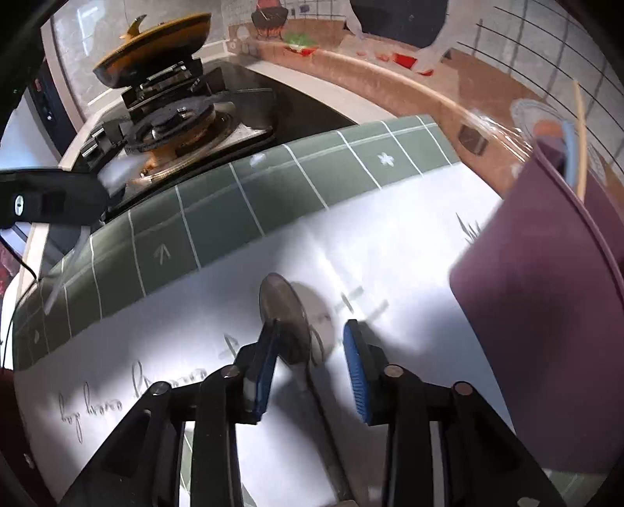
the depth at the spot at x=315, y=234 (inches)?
Approximately 6.1 inches.

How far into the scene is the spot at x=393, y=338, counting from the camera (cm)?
Approximately 12.4 centimetres.

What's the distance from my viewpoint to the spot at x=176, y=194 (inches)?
Approximately 6.4 inches.

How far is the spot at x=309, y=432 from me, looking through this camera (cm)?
Approximately 10.1 centimetres.

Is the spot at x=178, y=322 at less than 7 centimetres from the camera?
Nope.

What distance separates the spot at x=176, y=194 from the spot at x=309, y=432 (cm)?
Approximately 18.7 centimetres.

